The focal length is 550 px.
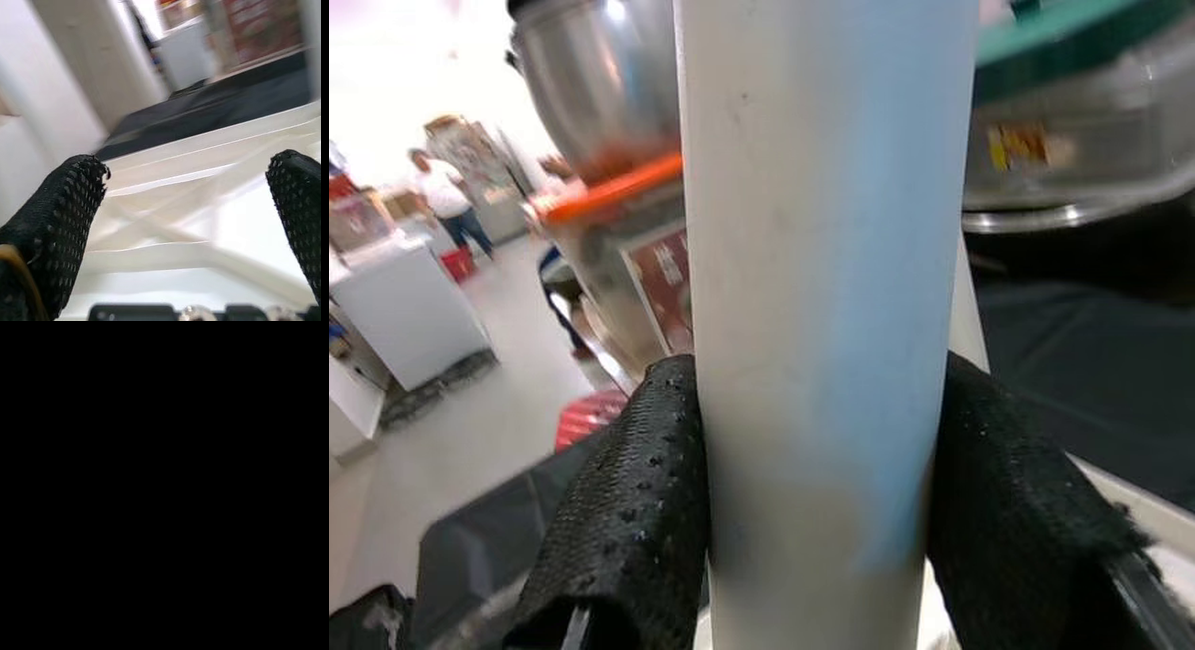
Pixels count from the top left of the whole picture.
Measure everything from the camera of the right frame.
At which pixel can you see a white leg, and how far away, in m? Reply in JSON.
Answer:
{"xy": [824, 271], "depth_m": 0.063}

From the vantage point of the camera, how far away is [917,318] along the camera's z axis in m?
0.067

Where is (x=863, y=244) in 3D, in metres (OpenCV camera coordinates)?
(0.011, -0.009, 0.063)

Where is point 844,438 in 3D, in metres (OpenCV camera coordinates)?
(0.009, 0.014, 0.067)

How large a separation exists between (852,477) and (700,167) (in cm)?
4.3

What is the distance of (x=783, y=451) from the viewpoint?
6.9 centimetres

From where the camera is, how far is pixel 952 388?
78 millimetres

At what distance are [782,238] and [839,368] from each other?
0.055 ft

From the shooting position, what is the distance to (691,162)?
7.0 centimetres

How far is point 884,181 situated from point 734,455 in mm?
39

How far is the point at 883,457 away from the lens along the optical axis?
6.9 centimetres

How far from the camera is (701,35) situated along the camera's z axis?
0.063m

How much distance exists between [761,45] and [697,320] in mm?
35

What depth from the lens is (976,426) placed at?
0.230 ft

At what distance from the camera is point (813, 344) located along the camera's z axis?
65 millimetres
